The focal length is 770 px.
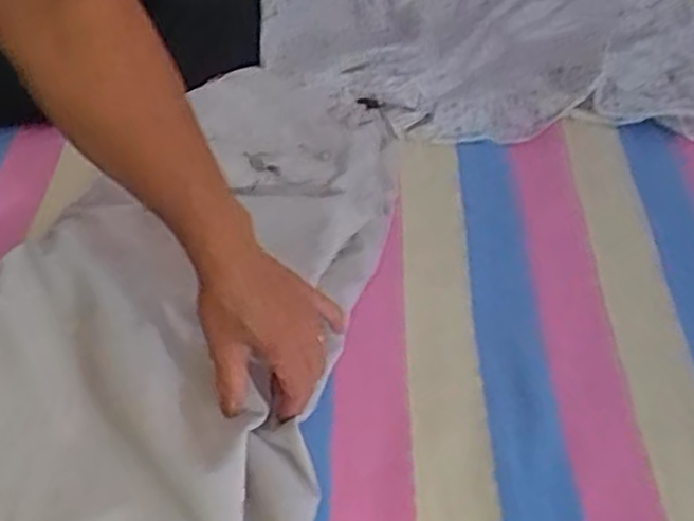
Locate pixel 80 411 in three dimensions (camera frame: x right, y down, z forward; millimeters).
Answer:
(-186, 105, 513)

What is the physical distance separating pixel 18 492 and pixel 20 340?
0.13m

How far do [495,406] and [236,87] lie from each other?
392mm

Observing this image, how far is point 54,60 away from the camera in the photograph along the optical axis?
15.45 inches

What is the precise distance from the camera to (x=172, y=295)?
0.60 metres

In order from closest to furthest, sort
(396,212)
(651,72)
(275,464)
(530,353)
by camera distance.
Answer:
(275,464) < (530,353) < (396,212) < (651,72)

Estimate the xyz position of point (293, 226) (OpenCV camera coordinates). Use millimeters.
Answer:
(-47, -28, 662)

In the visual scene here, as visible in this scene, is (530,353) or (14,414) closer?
(14,414)

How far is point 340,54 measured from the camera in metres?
0.86

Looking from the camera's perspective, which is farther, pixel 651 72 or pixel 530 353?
pixel 651 72

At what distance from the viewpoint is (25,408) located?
50.5 centimetres

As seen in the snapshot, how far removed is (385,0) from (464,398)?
0.53 metres

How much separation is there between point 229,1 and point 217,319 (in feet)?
1.69

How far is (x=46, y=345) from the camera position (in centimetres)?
54.3

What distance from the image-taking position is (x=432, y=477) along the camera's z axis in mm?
574

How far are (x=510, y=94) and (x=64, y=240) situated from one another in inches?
18.85

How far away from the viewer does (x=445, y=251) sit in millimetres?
709

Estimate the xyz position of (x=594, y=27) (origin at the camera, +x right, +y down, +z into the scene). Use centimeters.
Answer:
(24.4, -23.4, 88.1)

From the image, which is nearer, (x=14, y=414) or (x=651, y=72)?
(x=14, y=414)

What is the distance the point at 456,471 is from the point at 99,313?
0.943 feet

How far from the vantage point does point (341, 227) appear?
65.7 centimetres

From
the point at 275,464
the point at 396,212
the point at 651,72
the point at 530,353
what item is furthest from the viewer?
the point at 651,72

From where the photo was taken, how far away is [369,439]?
21.66 inches
